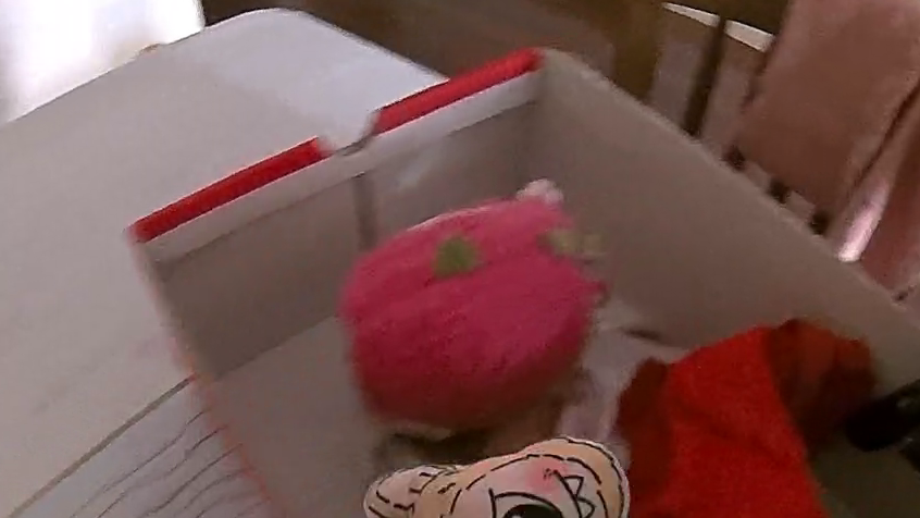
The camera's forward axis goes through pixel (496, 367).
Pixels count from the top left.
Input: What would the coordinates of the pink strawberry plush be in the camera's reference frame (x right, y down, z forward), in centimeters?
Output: -0.6, -1.1, 25.9
